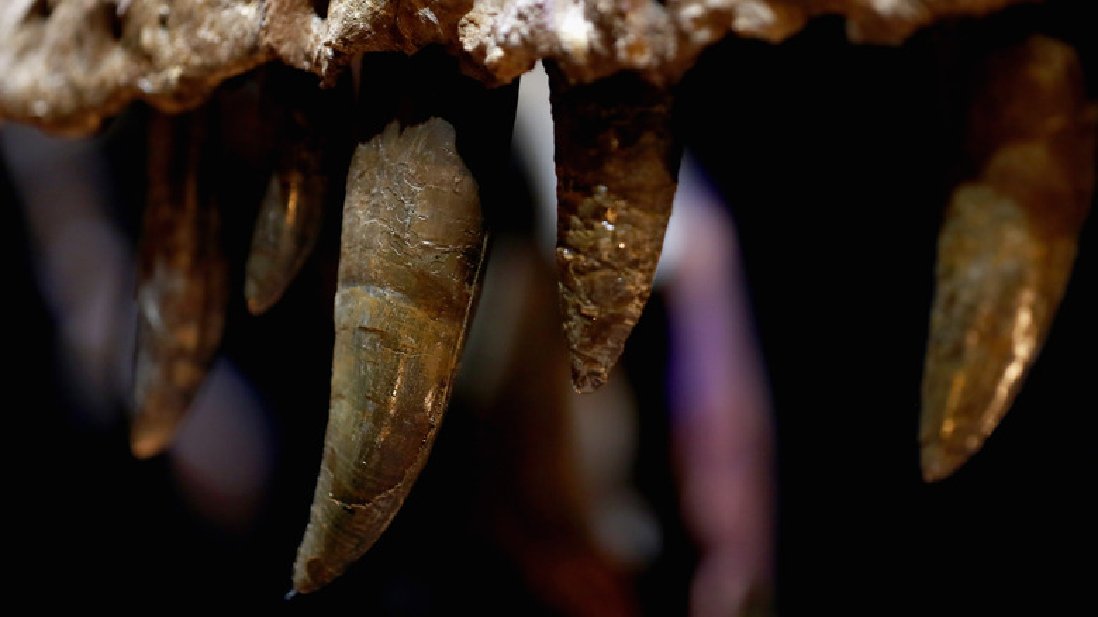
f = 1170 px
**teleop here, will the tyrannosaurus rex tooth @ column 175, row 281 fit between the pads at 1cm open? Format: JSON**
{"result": false}

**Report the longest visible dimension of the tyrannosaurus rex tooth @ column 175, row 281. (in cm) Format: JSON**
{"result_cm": 12.0}

